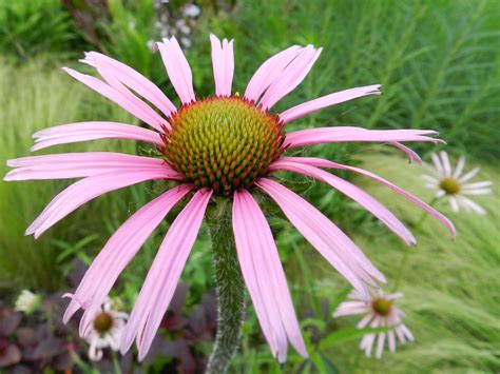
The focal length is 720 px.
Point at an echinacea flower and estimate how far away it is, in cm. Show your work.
Location: (208, 171)
Edge pixels: (5, 177), (452, 224)
Size in the image = √((452 − 5)² + (224 − 177)²) = 449 px
Actual size ≈ 10.4 cm
Depth = focal length × actual size / size in the image = 720 × 10.4 / 449 = 16.7 cm
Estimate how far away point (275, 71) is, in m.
0.20
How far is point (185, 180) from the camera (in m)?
0.17
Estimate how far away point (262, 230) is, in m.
0.15
